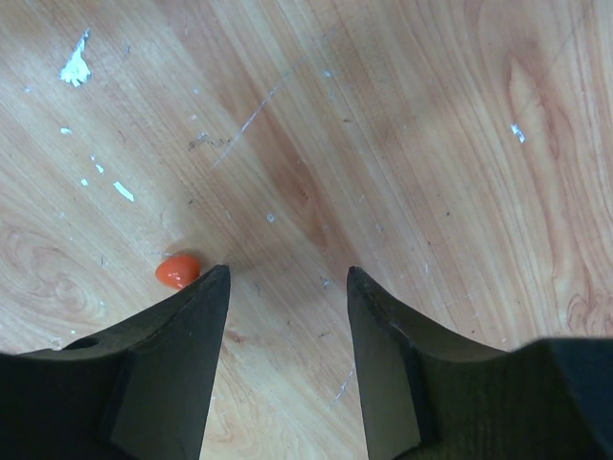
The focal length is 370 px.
> Need depth of point column 546, row 329 from the camera. In cm, please. Answer in JSON.
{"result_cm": 19.5}
> how about point column 215, row 110, is it farther than 8.2 cm from the camera
Answer in JSON.
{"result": true}
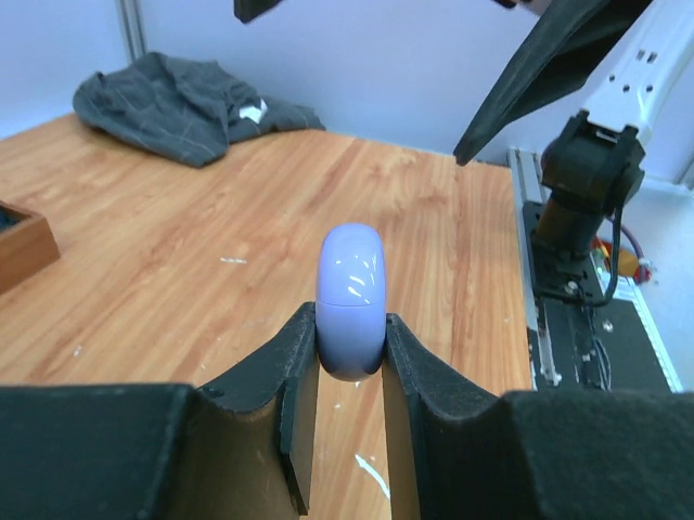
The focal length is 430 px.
> Need depth of point column 294, row 225 from the camera. In cm, please. Answer in JSON.
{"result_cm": 49.1}
> how about point column 195, row 272, is it farther than 20 cm from the camera
Answer in JSON.
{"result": true}
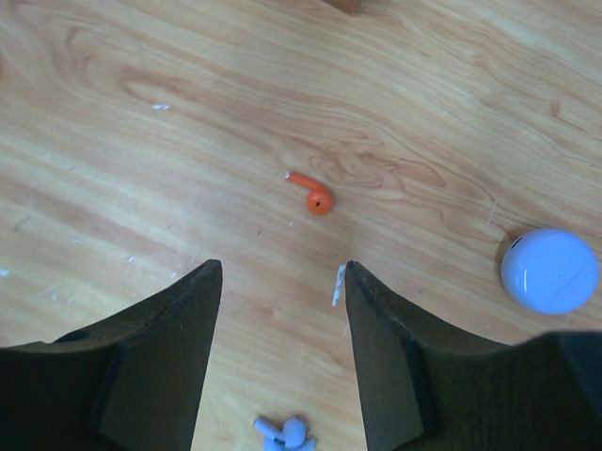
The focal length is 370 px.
> Need depth of point column 32, row 311 from the camera. In cm, please. Answer in JSON.
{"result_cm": 23.9}
> how about point column 395, row 42, is it farther than 9.9 cm from the camera
Answer in JSON.
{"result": true}
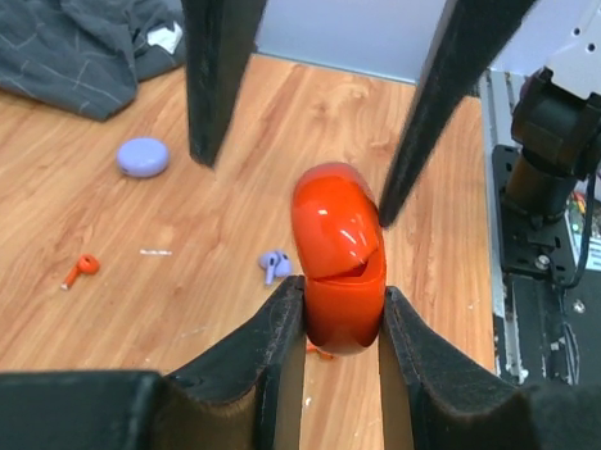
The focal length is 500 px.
> Need depth of point column 64, row 198 from the camera. In cm, please. Answer in JSON.
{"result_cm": 48.5}
> how about point column 290, row 182, is it farther than 40 cm from the camera
Answer in JSON.
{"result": true}
